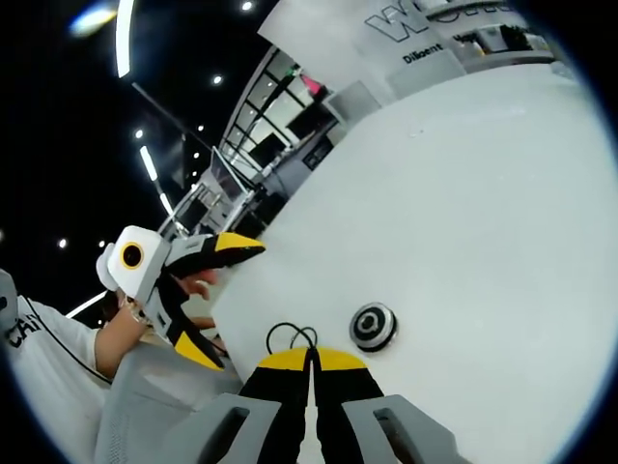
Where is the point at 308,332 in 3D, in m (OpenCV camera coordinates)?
(-0.004, 0.101, 0.228)

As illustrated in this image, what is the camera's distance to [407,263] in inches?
7.68

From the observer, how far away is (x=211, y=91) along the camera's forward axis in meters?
2.428

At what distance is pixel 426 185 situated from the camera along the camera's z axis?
24.9 centimetres

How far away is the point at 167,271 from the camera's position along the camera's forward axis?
182 mm

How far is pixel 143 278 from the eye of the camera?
0.156 metres

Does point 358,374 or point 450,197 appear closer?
point 358,374

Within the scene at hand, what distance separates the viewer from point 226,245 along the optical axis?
170 mm

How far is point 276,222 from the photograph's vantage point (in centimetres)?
63.4

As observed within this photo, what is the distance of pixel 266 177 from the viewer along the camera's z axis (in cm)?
245.0

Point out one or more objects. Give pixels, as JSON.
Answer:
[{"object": "thin black rubber ring", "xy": [287, 329]}]

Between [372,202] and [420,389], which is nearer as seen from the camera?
[420,389]

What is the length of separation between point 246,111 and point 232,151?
132.8 cm

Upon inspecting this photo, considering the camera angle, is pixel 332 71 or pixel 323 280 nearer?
pixel 323 280

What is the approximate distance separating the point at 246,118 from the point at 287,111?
1050 millimetres

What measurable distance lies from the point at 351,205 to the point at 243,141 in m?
4.735

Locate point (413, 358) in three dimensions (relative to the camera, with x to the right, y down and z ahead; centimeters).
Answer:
(8.0, 8.7, 12.7)

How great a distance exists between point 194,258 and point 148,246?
5.9 centimetres
